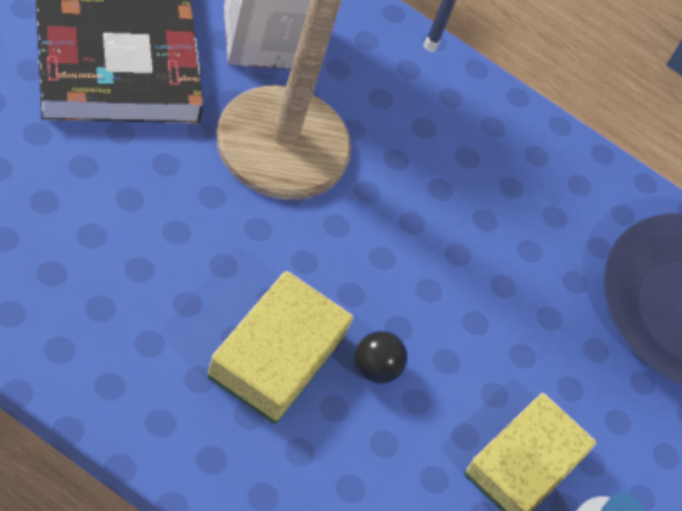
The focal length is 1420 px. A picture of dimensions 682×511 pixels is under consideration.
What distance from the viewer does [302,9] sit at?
4.069ft

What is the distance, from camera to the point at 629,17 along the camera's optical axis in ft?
8.67

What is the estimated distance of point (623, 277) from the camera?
4.087ft

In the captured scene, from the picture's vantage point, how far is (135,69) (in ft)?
4.06

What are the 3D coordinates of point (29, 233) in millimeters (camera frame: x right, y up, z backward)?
(-250, 18, -1157)

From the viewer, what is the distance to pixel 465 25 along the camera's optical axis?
8.336 ft

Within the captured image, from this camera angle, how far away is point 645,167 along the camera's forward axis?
1.34 meters

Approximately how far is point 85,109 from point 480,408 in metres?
0.42

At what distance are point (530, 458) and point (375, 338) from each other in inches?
6.10

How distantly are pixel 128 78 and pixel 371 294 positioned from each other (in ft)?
0.92

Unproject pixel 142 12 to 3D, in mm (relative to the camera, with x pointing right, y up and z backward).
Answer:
(-175, 215, -1273)

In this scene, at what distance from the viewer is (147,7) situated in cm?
127.6

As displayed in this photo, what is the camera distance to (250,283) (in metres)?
1.18

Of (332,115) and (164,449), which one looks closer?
(164,449)

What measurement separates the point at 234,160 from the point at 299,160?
0.186 ft
